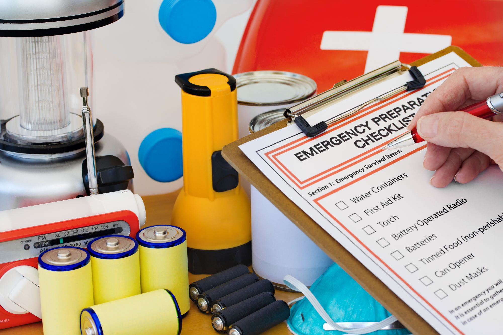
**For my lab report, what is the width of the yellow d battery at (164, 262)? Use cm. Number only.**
3.5

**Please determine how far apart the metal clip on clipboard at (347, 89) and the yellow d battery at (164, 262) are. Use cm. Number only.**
19.9

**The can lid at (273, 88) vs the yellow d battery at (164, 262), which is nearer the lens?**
yellow d battery

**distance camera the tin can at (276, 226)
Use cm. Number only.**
62.6

